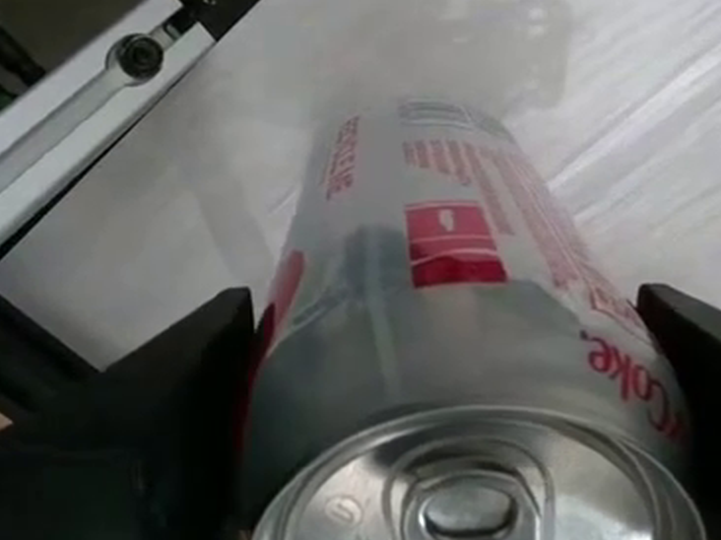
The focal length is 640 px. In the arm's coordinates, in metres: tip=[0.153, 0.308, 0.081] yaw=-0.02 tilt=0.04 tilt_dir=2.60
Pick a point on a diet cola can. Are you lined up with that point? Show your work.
Diet cola can: pixel (471, 322)
Spot straight below the gripper: (446, 333)
Error right in the image ~ 0.001 m
Error up in the image ~ 0.017 m
Image right, in the arm's axes = (cos(yaw), sin(yaw)) = (cos(-0.02), sin(-0.02)) = (1.000, -0.020)
Image up, in the arm's axes = (-sin(yaw), cos(yaw)) = (0.020, 1.000)
Move = error right * image right + error up * image up = 0.001 * (1.000, -0.020) + 0.017 * (0.020, 1.000) = (0.001, 0.017) m
Target = tip + move = (0.153, 0.308) + (0.001, 0.017) = (0.154, 0.325) m
Length of the move = sqrt(0.001**2 + 0.017**2) = 0.017 m
Lined up (within 0.02 m)? 0.017 < 0.02, so yes
